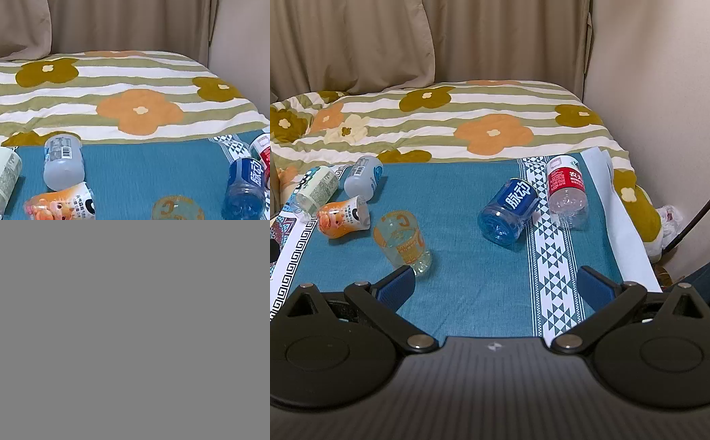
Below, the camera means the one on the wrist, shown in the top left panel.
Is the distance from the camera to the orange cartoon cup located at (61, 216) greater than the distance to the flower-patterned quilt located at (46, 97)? Nope.
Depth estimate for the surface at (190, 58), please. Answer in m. 1.55m.
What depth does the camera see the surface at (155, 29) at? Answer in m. 1.62m.
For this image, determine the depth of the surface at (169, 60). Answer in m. 1.42m.
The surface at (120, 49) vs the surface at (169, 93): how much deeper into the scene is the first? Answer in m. 0.51m.
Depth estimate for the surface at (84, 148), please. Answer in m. 0.51m.
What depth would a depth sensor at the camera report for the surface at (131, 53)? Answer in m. 1.47m.
